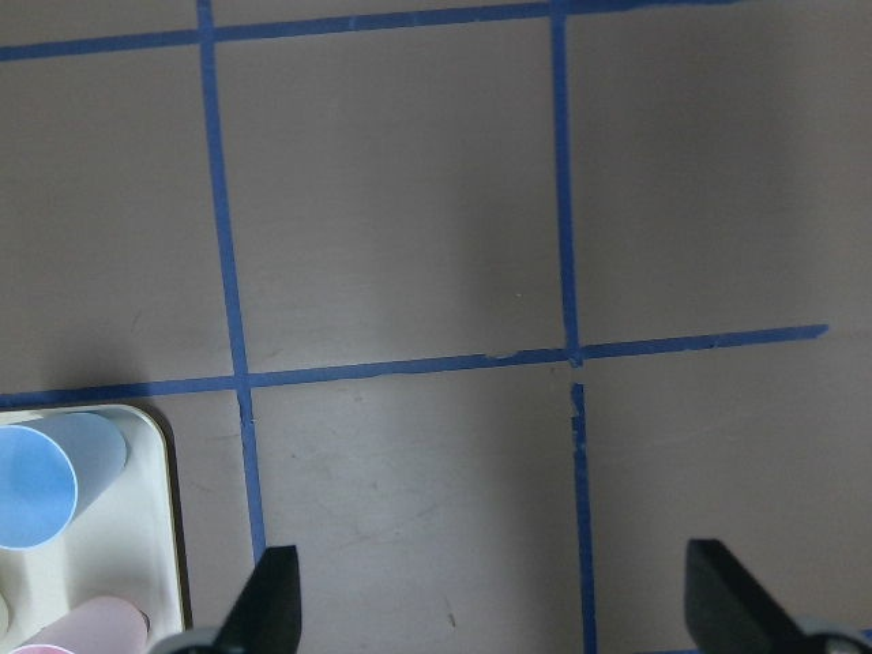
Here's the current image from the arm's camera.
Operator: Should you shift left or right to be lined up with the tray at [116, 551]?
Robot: Pretty sure it's left.
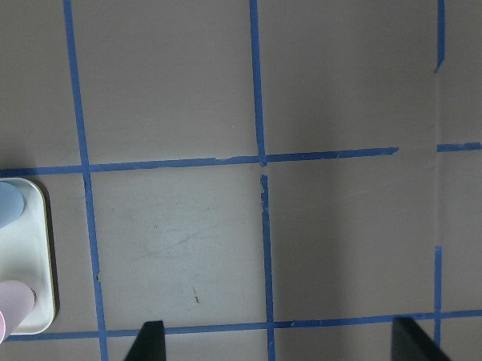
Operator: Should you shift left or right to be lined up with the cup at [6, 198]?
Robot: Pretty sure it's left.
